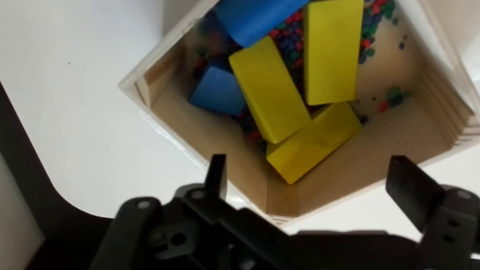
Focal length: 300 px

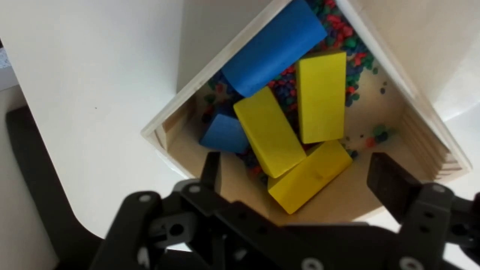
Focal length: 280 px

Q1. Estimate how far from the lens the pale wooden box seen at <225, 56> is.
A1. 13.7 centimeters

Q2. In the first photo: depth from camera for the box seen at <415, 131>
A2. 18.0 centimeters

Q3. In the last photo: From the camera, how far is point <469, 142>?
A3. 21.0 centimeters

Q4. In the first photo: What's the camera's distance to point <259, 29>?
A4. 16.2 centimeters

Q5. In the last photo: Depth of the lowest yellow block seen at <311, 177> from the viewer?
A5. 23.0 centimeters

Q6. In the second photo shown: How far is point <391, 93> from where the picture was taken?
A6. 20.1 centimeters

